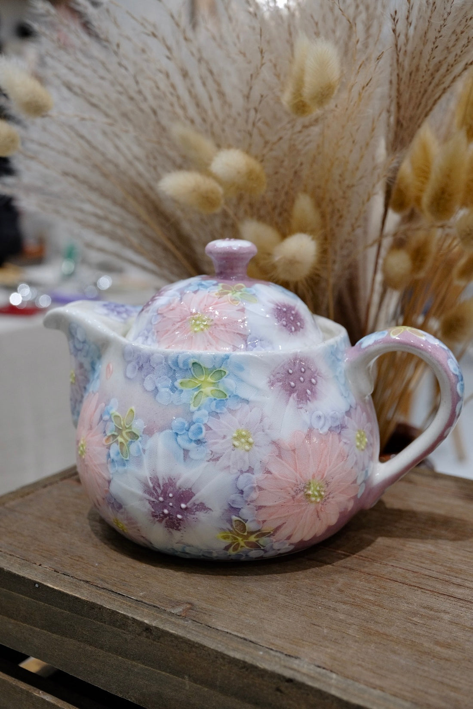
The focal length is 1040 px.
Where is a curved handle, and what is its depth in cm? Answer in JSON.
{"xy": [444, 409], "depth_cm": 44.0}
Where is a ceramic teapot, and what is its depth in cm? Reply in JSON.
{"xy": [234, 413], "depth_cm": 42.1}
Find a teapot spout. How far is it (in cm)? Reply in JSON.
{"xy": [88, 340], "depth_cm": 46.7}
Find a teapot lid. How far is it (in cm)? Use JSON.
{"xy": [225, 310], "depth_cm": 44.5}
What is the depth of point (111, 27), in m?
0.533
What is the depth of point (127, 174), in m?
0.569
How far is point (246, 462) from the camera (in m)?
0.419
